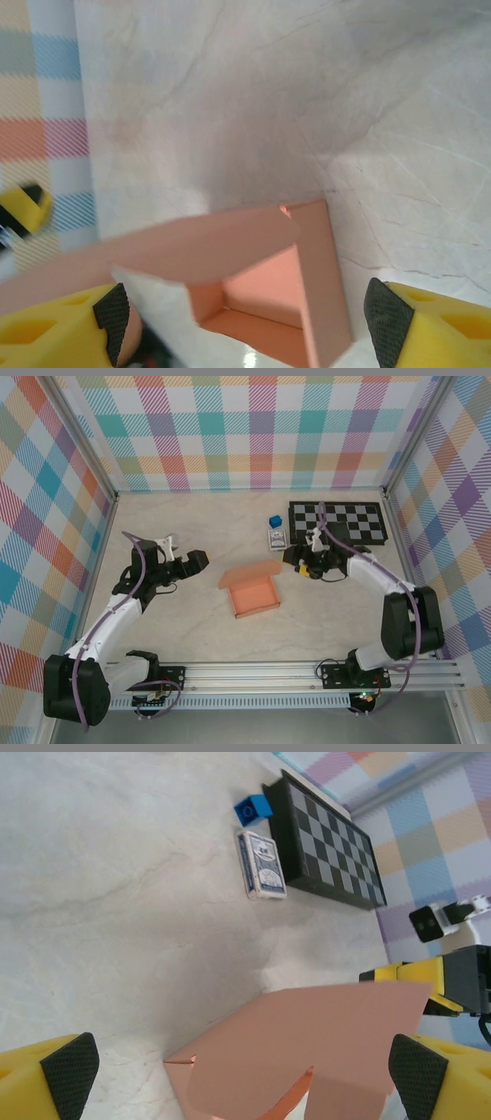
How far is the lid at pixel 307,1051 from where the fingertips are, in centimeters?
Answer:
Looks like 10.2 cm.
